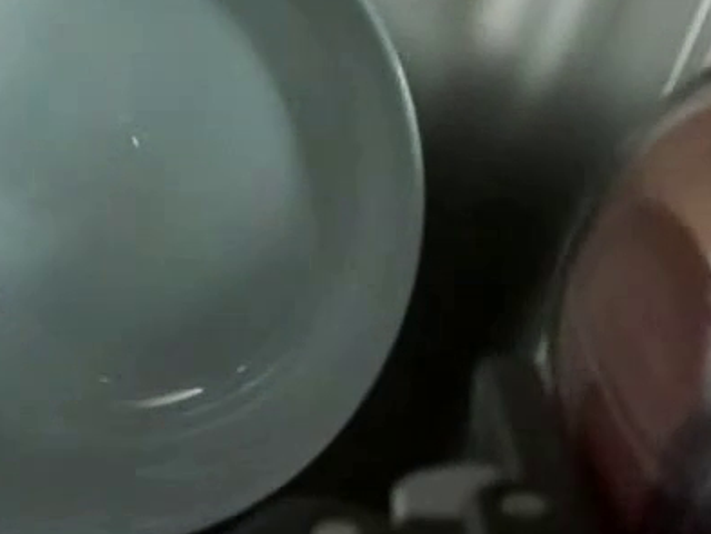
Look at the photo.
What depth would a depth sensor at the camera report for the surface at [205, 167]? 0.374 m
From the viewpoint of this shot, is the surface at [379, 344] under 0.7 m away? (yes/no) Yes
What depth would a depth sensor at the camera report for the surface at [505, 261]? 0.379 m
What depth does the camera see the surface at [284, 26] at? 0.357 m
does the camera sit more than 0.84 m from the surface at [326, 113]
(yes/no) No
Give me the depth of the surface at [344, 105]. 0.351 m
